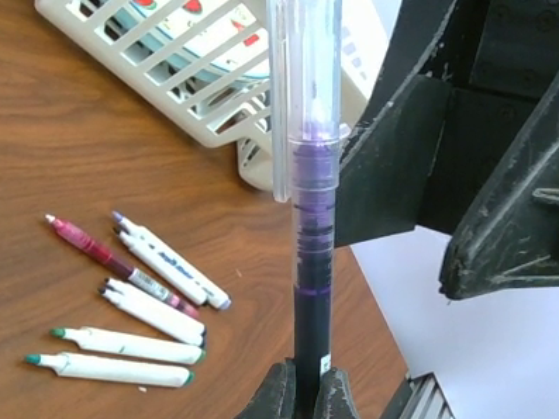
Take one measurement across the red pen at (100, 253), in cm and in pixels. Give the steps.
Actual span ≈ 11.8 cm
Edges: (45, 216), (194, 317)
Apparent span = √((194 - 45)² + (317 - 216)²) = 180 px
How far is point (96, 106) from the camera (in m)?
0.40
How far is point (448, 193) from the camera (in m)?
0.20
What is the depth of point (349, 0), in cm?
62.2
